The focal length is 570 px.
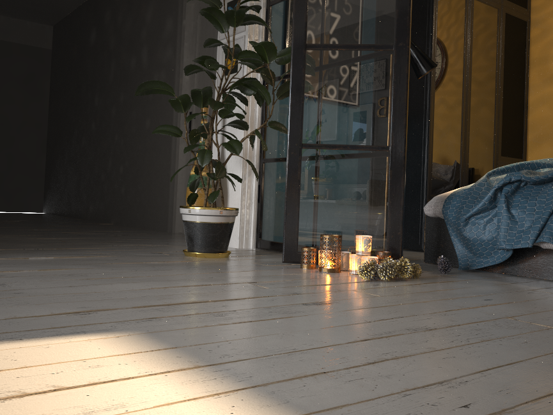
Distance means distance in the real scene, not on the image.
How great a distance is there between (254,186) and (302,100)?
3.64 ft

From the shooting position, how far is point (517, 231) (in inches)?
115

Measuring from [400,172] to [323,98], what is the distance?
1.93 feet

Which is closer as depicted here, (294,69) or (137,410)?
(137,410)

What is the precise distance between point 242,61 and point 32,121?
21.4 feet

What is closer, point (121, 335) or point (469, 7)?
point (121, 335)

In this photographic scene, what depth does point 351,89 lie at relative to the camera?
121 inches

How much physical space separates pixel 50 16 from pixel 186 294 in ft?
25.6

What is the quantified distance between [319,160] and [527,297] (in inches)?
49.9

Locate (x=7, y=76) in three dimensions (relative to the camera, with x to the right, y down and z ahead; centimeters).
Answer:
(-414, -201, 859)

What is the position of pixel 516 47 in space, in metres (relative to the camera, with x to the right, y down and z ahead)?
(2.19, -1.46, 5.12)

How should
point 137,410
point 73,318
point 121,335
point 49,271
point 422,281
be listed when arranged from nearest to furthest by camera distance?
1. point 137,410
2. point 121,335
3. point 73,318
4. point 49,271
5. point 422,281

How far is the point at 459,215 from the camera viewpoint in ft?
10.5

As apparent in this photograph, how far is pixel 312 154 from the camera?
311cm

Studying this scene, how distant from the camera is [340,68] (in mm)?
3090

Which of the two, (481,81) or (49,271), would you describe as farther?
(481,81)

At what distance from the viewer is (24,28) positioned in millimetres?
8704

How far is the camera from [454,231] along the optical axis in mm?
3294

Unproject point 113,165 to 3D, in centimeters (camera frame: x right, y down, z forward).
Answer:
(-193, -49, 665)

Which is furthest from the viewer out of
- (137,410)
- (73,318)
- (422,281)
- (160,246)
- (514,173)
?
(160,246)

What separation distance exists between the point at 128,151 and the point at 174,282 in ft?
14.1

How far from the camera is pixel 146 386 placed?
41.3 inches

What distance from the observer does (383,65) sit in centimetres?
306
